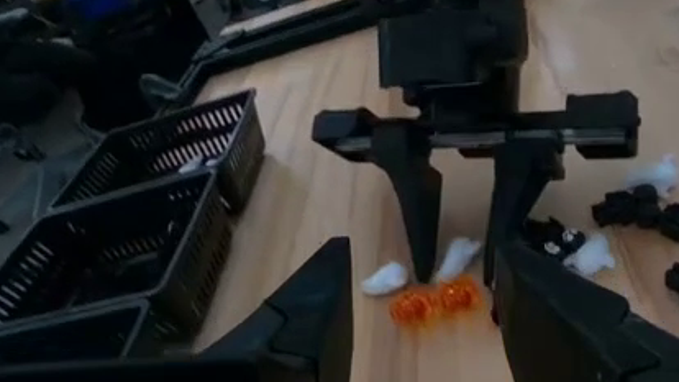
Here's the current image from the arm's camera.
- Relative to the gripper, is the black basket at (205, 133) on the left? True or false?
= True.
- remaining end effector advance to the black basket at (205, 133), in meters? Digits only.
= 0.353
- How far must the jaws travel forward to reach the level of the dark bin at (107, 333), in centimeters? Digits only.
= 13.7
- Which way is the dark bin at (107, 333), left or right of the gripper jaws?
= left
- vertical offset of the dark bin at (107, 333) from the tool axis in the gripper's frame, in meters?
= 0.118 down
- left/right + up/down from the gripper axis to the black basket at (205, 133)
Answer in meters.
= 0.186 to the left, then 0.067 down
